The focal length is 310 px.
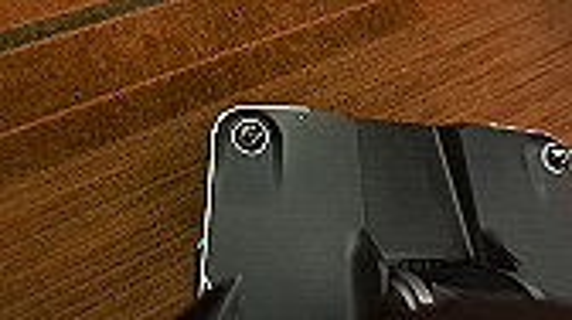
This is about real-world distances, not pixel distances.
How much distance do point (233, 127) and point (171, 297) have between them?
16.58 inches

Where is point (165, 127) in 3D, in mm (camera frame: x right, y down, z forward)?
(-275, -74, 705)

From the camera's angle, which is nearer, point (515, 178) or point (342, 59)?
point (515, 178)

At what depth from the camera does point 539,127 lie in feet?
3.07

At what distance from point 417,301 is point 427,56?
0.77m

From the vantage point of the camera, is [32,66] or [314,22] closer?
[32,66]

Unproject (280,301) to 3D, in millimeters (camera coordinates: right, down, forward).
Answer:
(-6, 179, 392)

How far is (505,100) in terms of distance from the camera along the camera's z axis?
0.93 metres

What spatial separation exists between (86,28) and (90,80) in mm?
130

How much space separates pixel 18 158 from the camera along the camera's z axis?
2.114 ft

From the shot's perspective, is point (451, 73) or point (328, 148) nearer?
point (328, 148)

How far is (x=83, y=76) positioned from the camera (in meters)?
0.70

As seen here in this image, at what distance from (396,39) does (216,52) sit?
51.0 centimetres

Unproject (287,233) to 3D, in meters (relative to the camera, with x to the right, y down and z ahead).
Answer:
(0.002, 0.099, 0.419)

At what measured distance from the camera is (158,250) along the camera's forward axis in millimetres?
655

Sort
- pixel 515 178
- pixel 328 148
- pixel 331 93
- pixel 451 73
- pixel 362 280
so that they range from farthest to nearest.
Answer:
pixel 451 73 > pixel 331 93 > pixel 515 178 > pixel 328 148 > pixel 362 280

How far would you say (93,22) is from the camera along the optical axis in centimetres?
72.8

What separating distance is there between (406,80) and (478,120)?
0.25 metres

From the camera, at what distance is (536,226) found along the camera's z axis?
50.5 cm

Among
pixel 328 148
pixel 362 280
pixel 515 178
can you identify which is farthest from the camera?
pixel 515 178

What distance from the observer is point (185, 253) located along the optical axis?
0.66 meters

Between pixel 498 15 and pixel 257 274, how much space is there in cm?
111.4

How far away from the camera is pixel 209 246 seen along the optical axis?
40.1 cm
